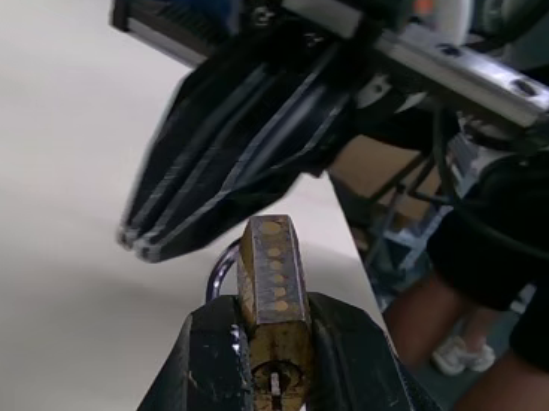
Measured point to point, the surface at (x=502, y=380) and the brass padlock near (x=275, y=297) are 95.5 cm apart.
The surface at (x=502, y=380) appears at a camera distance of 93.9 cm.
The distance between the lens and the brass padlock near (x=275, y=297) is 9.3 cm.
